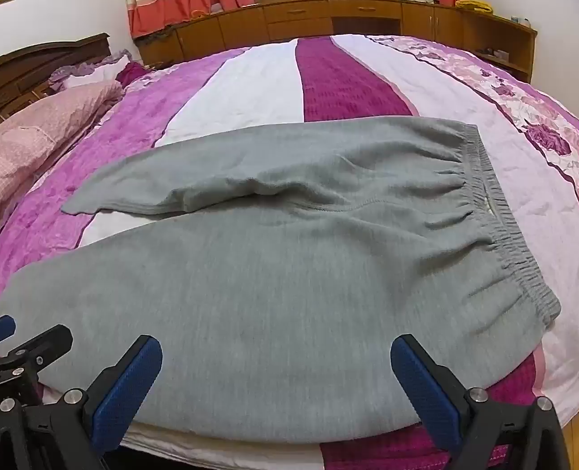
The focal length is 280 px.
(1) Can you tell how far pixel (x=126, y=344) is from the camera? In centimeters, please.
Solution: roughly 17.8 centimeters
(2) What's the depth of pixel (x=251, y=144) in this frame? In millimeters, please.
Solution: roughly 366 millimeters
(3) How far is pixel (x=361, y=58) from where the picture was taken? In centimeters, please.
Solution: roughly 70.6 centimeters
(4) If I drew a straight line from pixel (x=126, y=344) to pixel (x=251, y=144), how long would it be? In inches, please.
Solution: roughly 11.5 inches
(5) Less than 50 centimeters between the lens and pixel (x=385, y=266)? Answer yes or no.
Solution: yes
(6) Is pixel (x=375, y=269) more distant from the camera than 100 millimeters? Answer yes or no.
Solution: yes
